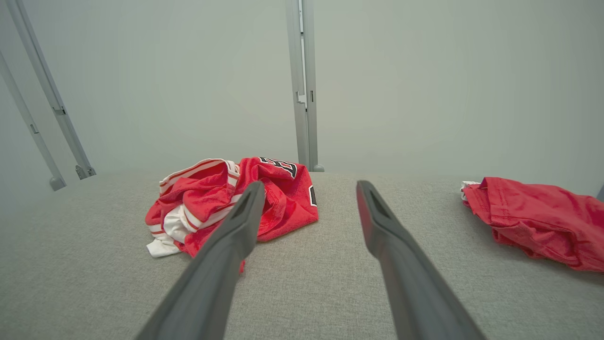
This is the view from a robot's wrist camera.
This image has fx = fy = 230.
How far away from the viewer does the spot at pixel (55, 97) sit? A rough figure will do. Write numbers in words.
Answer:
Eighty-nine centimetres
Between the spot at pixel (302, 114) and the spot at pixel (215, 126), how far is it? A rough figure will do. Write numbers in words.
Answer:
Thirty-two centimetres
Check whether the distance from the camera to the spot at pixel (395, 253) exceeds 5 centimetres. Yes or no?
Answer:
Yes
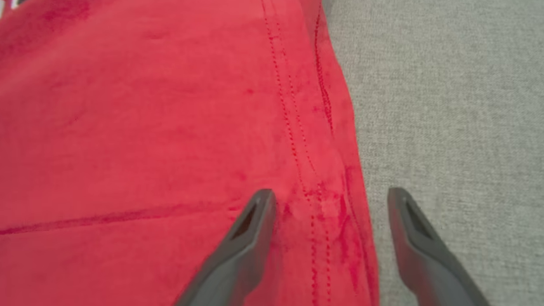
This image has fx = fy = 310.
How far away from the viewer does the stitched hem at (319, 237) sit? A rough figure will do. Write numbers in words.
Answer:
Ten centimetres
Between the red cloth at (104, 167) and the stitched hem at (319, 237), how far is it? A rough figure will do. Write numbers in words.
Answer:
Nine centimetres
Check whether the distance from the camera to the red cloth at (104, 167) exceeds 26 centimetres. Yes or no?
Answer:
No
